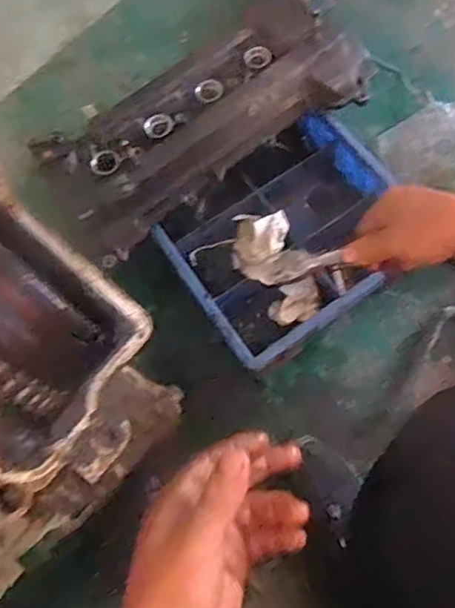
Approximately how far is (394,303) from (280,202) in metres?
0.22

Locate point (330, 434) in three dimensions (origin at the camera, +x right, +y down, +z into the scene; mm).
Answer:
(143, 177, 747)

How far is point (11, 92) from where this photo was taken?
949mm

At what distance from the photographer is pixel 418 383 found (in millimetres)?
743

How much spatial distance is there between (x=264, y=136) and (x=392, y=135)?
26.4 centimetres

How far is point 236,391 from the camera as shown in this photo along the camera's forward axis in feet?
2.51

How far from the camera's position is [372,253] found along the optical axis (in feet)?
1.45

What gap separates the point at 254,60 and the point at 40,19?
0.49 m

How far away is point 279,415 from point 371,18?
2.374ft

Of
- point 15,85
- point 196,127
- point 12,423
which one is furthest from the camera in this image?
point 15,85

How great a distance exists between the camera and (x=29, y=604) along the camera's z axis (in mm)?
740

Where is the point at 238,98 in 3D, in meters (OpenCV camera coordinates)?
(0.015, -0.278, 0.726)

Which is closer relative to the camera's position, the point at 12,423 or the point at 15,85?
the point at 12,423

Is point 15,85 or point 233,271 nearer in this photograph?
point 233,271

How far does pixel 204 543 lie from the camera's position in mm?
296

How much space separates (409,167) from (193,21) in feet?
1.50

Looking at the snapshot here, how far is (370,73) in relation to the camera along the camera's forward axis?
2.981 ft

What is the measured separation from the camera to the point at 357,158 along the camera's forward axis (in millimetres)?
770

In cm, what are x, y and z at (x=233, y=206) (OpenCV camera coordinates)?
(0.9, -14.0, 77.7)

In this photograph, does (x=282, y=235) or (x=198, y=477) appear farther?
(x=282, y=235)

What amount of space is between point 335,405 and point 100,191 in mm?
427

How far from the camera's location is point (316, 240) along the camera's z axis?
0.80 m

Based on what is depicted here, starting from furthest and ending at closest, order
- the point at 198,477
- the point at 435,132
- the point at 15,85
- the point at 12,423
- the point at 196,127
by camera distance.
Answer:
1. the point at 15,85
2. the point at 435,132
3. the point at 196,127
4. the point at 198,477
5. the point at 12,423
